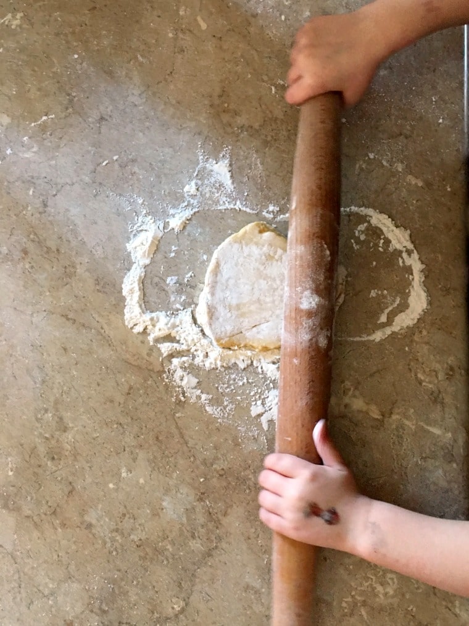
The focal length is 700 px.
object length the flattened dough at (245, 291) (meters): 0.103
